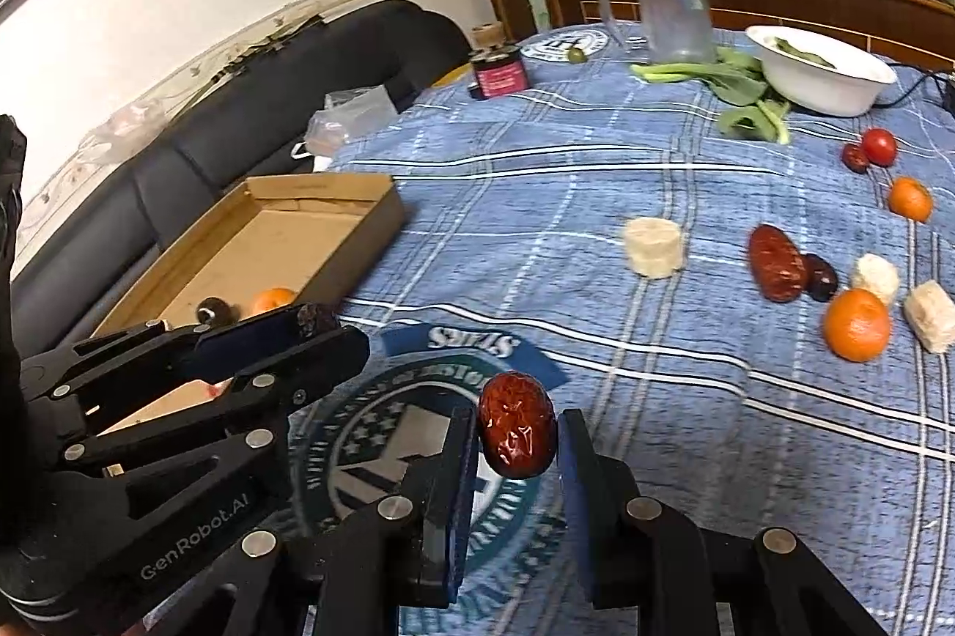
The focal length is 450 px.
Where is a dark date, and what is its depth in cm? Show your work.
Position in the image: (516, 412)
Opposite edges: (480, 429), (555, 420)
Size in pixels = sqrt((555 - 480)**2 + (429 - 420)**2) = 76 px
Real size ~ 2.0 cm
Depth = focal length * real size / size in pixels = 450 * 2.0 / 76 = 11.8 cm
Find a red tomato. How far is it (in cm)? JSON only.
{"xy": [878, 143], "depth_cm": 23.7}
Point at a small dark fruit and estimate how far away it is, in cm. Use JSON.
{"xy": [821, 283], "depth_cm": 18.2}
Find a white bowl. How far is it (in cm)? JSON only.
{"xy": [846, 91], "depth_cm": 26.6}
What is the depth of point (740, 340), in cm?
18.7
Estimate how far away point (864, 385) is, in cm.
15.3
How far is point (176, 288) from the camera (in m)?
0.328
